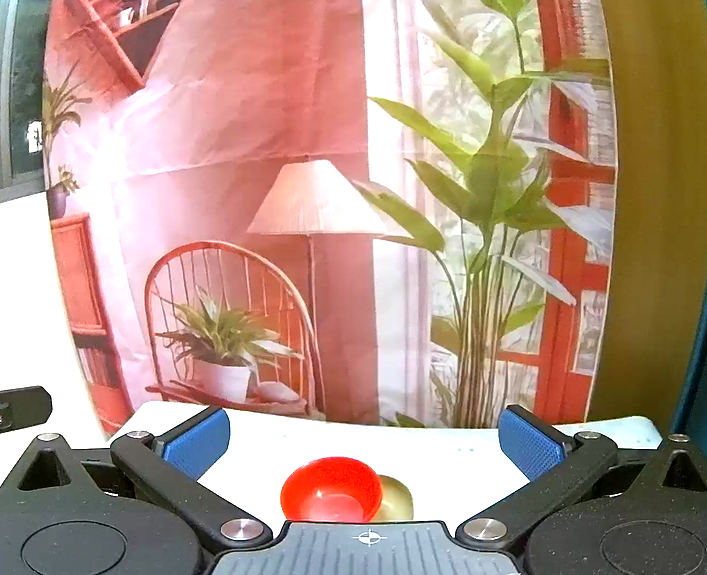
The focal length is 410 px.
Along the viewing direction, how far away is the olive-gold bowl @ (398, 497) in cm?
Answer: Roughly 44.8 cm from the viewpoint.
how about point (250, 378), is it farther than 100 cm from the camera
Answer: nope
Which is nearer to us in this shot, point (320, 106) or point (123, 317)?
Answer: It's point (320, 106).
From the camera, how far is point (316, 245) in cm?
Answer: 68.6 cm or so.
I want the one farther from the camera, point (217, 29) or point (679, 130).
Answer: Point (217, 29) lies farther out.
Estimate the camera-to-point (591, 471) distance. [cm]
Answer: Roughly 6.4 cm from the viewpoint.
